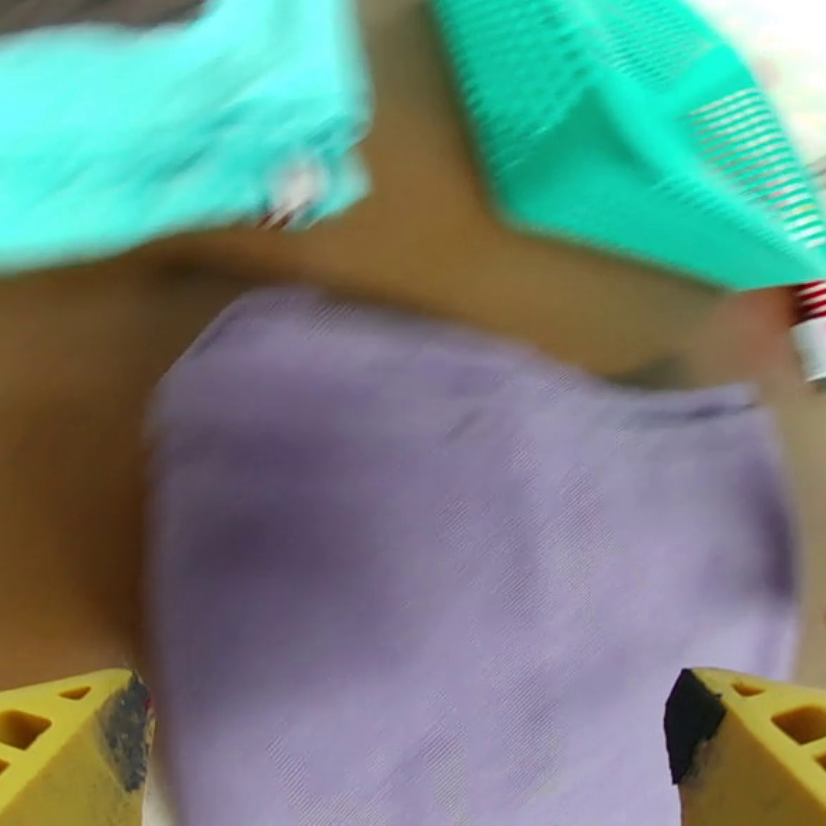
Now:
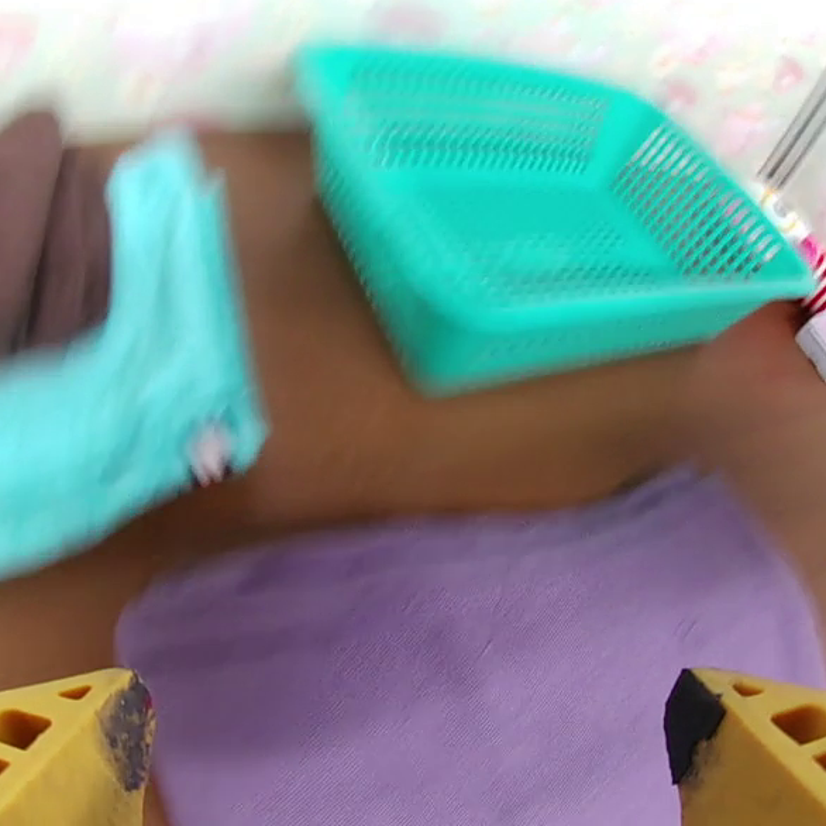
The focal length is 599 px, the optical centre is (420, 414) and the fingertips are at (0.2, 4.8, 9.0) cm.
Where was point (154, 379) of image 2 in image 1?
[255, 86]
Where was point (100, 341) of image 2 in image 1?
[190, 30]
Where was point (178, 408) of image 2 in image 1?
[278, 124]
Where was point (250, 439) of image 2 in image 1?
[346, 190]
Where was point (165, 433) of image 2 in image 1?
[252, 148]
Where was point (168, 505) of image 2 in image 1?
[217, 232]
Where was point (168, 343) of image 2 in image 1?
[284, 52]
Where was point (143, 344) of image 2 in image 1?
[247, 46]
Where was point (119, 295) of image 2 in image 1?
out of view
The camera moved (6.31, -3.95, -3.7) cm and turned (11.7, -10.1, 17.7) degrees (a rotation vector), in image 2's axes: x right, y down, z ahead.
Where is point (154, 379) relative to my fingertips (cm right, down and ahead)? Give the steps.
In image 1: (255, 86)
Lens distortion: small
With the camera's turn undone = (255, 86) rotated by (-11.7, 10.1, -17.7) degrees = (308, 280)
Disparity in x = 308 - 154 = 154 px
Pixels from centre = 308 - 420 = -112 px
Depth = (focal length · move right - pixels from centre · move ahead) / disparity = (599 · 6.31 - (-112) · (-3.7)) / 154 = (3779.69 - 414.4) / 154 = 3365.29 / 154 = 21.9 cm
Right of the camera ≈ -10.6 cm
Down from the camera ≈ -1.4 cm
From the fingertips = (right, down, depth) - fingertips = (-10.6, -1.4, 21.9) - (0.2, 4.8, 9.0) = (-10.8, -6.2, 12.9) cm
Would closing now pinch that exact spot? no
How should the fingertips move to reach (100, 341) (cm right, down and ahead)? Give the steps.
In image 1: (190, 30)
Lens distortion: too large to triangulate
Estimated depth ≈ 24.1 cm
Right of the camera ≈ -14.6 cm
Down from the camera ≈ -3.3 cm
From the fingertips = (right, down, depth) - fingertips = (-14.6, -3.3, 24.1) - (0.2, 4.8, 9.0) = (-14.8, -8.1, 15.1) cm
Would closing now pinch that exact spot? no
